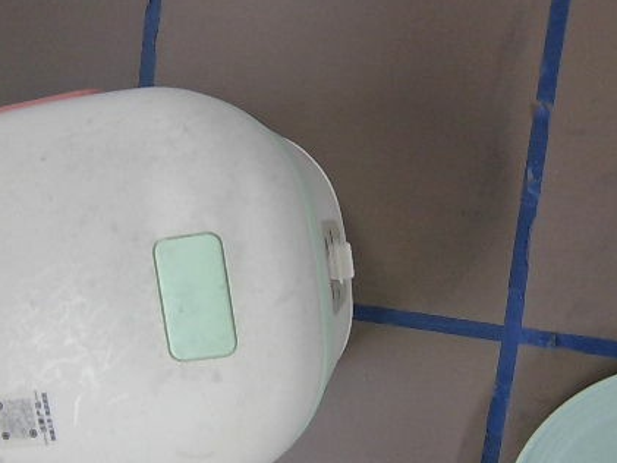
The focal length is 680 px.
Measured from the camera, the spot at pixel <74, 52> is 45 centimeters away.
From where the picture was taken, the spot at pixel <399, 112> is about 41 centimeters away.
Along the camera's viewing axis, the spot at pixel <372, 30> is 41 centimeters out.
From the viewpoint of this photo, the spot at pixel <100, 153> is 25 centimeters away.
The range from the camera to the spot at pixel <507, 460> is 41 centimeters.
